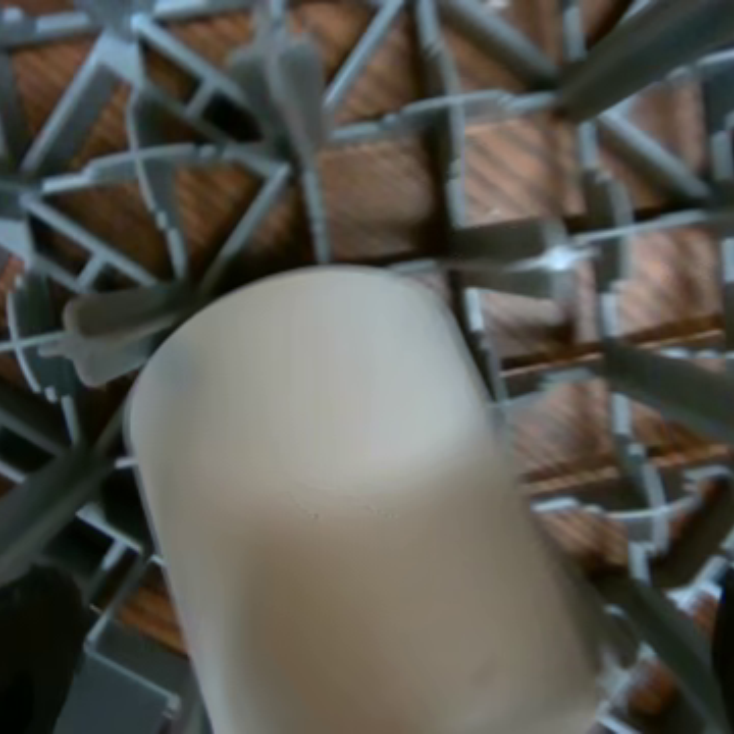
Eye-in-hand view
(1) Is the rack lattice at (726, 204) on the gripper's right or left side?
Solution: right
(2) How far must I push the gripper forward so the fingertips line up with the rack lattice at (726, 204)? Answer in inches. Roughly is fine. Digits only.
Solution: 4
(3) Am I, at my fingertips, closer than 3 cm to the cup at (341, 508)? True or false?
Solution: true
